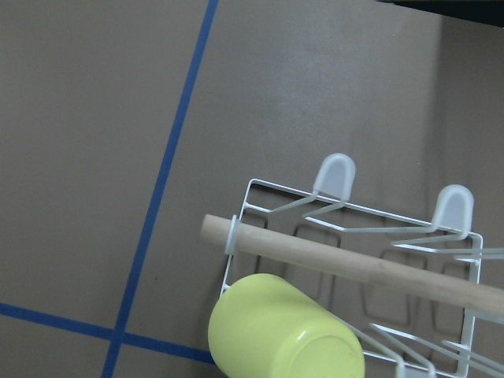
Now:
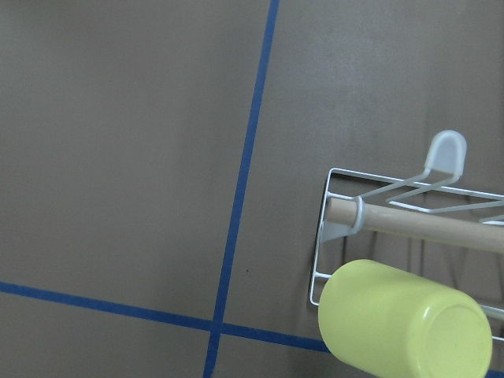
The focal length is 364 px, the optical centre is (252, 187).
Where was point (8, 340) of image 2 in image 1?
out of view
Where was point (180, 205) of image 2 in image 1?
[92, 206]
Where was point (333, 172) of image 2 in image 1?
[253, 182]
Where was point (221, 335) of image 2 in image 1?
[122, 345]
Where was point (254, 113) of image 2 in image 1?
[181, 114]
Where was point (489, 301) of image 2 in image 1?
[394, 323]
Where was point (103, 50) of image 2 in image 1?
[26, 32]
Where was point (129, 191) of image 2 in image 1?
[37, 186]
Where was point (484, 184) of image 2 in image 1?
[401, 206]
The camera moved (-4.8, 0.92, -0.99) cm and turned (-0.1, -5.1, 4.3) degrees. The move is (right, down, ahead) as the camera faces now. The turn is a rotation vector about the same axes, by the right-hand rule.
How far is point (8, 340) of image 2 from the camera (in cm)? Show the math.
In image 1: out of view, so can't triangulate
Estimated depth: about 36.3 cm
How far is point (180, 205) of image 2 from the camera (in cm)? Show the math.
In image 1: (92, 206)
Lens distortion: small
Corrected for the turn = (92, 206) rotated by (0.1, 5.1, -4.3) degrees = (131, 215)
Disparity in x = 131 - 180 = -49 px
Pixels from centre = 131 - 252 = -121 px
Depth = (focal length * move right - pixels from centre * move ahead) / disparity = (364 * (-4.8) - (-121) * (-0.99)) / (-49) = (-1747.2 - 119.79) / (-49) = -1866.99 / (-49) = 38.1 cm
